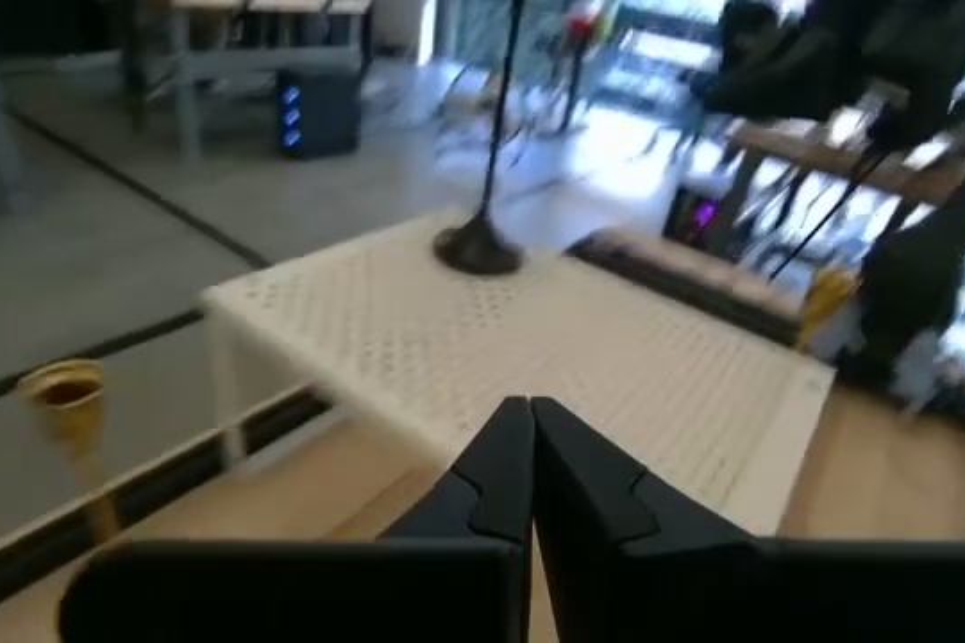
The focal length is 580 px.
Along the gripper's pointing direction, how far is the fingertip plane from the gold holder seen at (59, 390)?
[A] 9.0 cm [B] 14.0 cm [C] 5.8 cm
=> B
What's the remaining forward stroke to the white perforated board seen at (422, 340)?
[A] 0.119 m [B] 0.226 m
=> B
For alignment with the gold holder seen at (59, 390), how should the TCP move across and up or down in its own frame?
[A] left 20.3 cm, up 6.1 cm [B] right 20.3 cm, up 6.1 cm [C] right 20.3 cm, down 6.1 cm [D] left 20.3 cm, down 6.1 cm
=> D
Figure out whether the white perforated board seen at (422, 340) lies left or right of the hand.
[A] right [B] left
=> B
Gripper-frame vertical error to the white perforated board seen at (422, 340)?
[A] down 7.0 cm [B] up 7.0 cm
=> A
